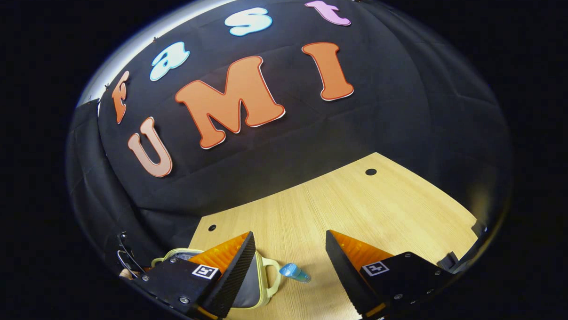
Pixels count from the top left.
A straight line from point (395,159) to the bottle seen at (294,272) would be 86.8 cm long.
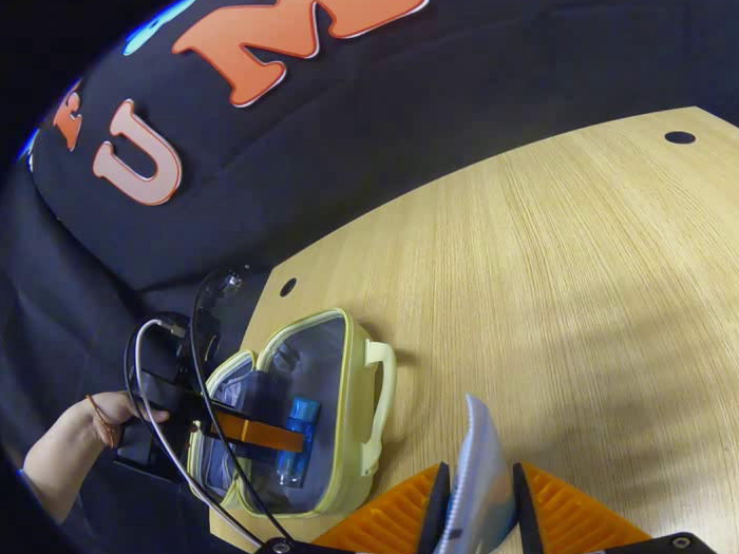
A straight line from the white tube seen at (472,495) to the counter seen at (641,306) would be 29.2 cm long.
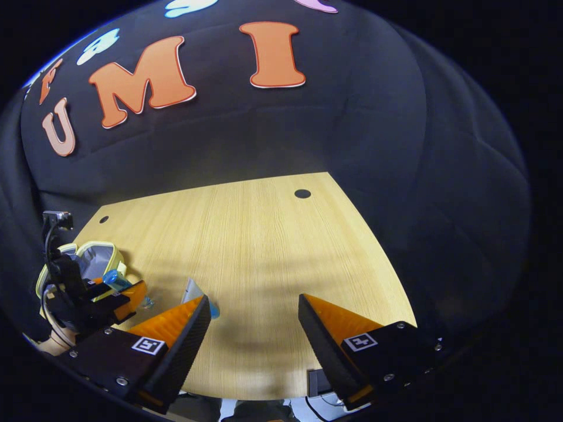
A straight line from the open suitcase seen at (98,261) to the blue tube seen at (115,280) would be 29.4 cm long.
